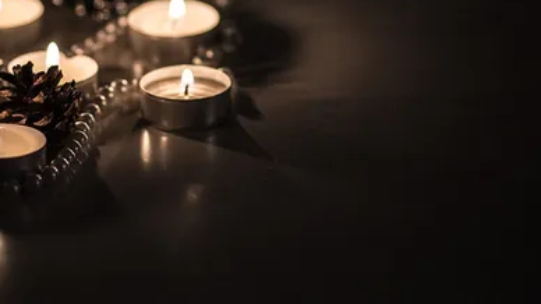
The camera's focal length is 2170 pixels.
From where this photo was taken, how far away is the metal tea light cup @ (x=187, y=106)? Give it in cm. 86.7 cm
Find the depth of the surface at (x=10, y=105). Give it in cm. 85.8 cm
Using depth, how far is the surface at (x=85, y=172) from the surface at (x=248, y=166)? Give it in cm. 6.4 cm
